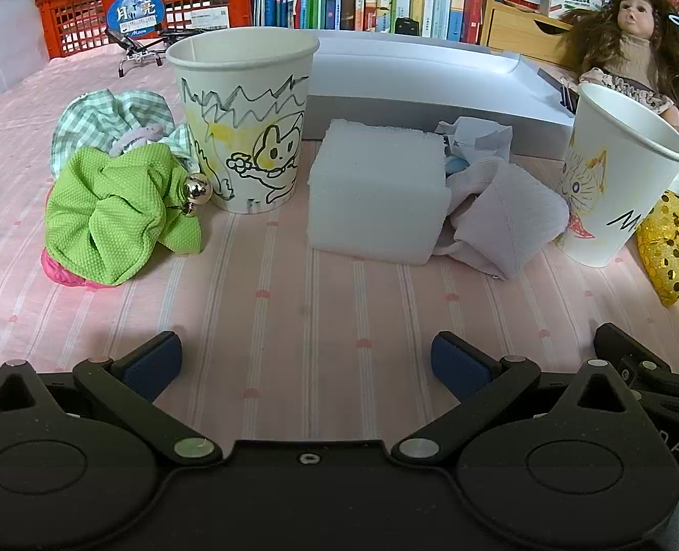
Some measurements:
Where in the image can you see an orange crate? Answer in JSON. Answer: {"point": [147, 8]}
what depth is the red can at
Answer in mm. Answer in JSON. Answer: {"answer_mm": null}
